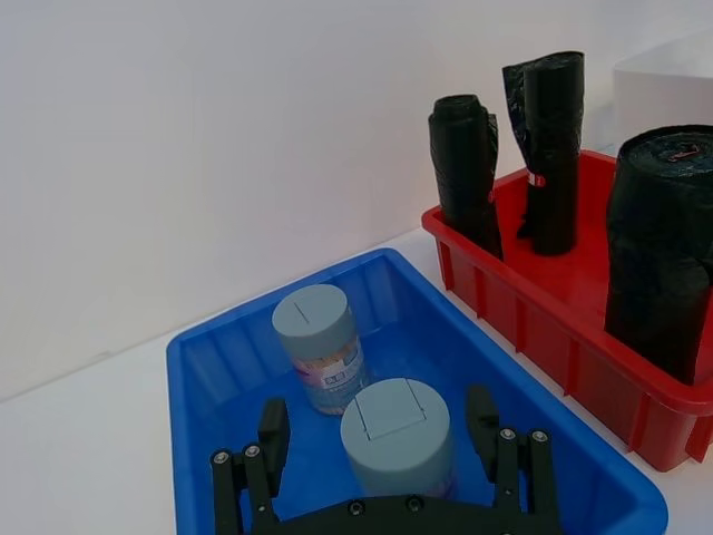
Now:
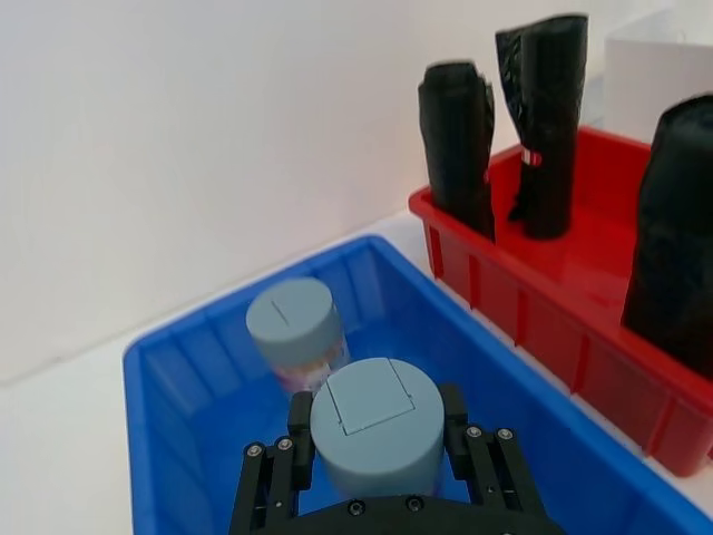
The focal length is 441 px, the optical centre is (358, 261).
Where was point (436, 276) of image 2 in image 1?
[447, 288]
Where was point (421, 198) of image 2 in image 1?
[432, 216]
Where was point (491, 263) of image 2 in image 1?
[492, 274]
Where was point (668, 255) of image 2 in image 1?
[633, 265]
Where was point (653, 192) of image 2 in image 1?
[617, 210]
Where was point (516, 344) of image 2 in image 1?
[517, 351]
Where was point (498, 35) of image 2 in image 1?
[505, 69]
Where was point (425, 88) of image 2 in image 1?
[434, 119]
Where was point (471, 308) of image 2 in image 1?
[478, 318]
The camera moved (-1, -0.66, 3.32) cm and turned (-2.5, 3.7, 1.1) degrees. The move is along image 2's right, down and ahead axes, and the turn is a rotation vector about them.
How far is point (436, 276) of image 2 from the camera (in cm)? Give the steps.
Match in image 1: (447, 288)
Lens distortion: small
Corrected for the turn = (447, 288) rotated by (2.5, -3.7, -1.1) degrees = (418, 267)
Shift in x = 418 - 436 = -18 px
Pixels from centre = 418 - 358 = 60 px
Depth = (focal length · move right - pixels from centre · move ahead) / shift = (441 · (-1) - 60 · 3.32) / (-18) = (-441 - 199.2) / (-18) = -640.2 / (-18) = 35.6 cm
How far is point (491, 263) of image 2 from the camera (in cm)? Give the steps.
Match in image 1: (492, 274)
Lens distortion: small
Corrected for the turn = (492, 274) rotated by (2.5, -3.7, -1.1) degrees = (461, 252)
Shift in x = 461 - 491 = -30 px
Pixels from centre = 461 - 358 = 103 px
Depth = (focal length · move right - pixels from centre · move ahead) / shift = (441 · (-1) - 103 · 3.32) / (-30) = (-441 - 341.96) / (-30) = -782.96 / (-30) = 26.1 cm
